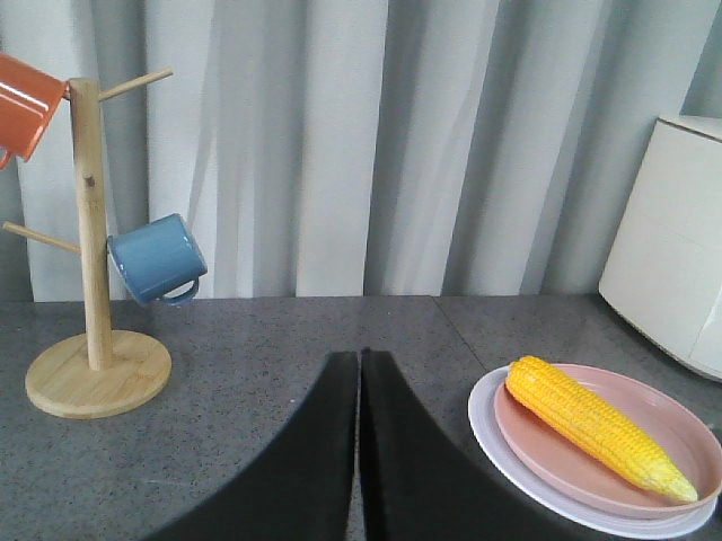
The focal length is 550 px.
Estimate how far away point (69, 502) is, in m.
0.428
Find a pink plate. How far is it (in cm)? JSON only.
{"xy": [545, 451], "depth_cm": 51.2}
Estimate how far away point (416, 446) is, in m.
0.077
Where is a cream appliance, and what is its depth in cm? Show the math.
Location: (660, 281)
Edges: (660, 117), (660, 347)
Span in pixels = 347 − 117 = 230 px
Actual span ≈ 31.0 cm
Depth = focal length × actual span / span in pixels = 550 × 31.0 / 230 = 74.1 cm
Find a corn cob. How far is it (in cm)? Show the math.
Location: (562, 402)
Edges: (588, 453), (619, 410)
Span in pixels = √((619 − 588)² + (453 − 410)²) = 53 px
Actual span ≈ 4.8 cm
Depth = focal length × actual span / span in pixels = 550 × 4.8 / 53 = 49.8 cm
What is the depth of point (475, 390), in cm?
55.9
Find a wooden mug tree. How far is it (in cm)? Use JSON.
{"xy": [102, 372], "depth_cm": 54.8}
